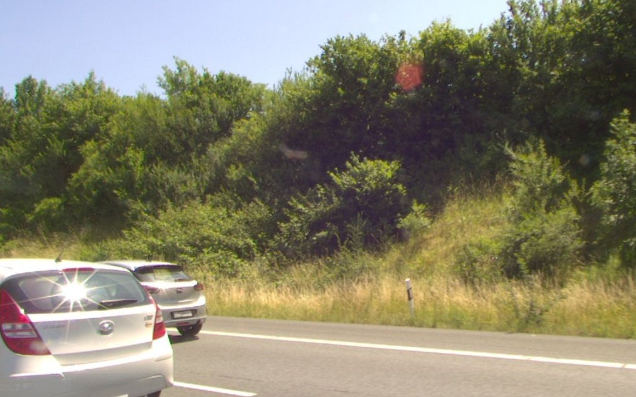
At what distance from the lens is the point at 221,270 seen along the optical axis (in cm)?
2235

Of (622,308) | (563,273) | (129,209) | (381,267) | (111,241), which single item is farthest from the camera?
(129,209)

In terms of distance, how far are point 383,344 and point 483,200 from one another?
41.3ft

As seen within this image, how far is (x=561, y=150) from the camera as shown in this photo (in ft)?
72.3

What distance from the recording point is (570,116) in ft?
71.3

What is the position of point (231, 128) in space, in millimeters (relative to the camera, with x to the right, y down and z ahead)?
(-4777, -3695, 35449)

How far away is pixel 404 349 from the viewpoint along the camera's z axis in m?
9.88

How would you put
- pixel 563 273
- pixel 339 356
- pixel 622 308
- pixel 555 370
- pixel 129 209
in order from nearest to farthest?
pixel 555 370 < pixel 339 356 < pixel 622 308 < pixel 563 273 < pixel 129 209

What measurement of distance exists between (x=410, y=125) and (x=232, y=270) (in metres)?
9.62

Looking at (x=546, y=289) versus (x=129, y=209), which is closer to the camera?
(x=546, y=289)

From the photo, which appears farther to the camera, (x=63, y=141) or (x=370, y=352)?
(x=63, y=141)

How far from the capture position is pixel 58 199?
3610cm

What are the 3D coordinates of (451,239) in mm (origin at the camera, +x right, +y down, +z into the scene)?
(4387, 1307, 20040)

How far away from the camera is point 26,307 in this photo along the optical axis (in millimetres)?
4982

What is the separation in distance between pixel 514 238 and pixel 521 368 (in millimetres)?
9568

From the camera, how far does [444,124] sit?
25718mm

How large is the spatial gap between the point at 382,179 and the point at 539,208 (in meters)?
5.76

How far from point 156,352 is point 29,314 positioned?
1.13 m

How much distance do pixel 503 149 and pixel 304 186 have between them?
8.60 meters

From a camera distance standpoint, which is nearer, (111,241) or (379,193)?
(379,193)

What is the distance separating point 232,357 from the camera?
9377 millimetres

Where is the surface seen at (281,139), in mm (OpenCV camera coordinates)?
(-1663, -2605, 29306)

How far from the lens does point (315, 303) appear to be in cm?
1572
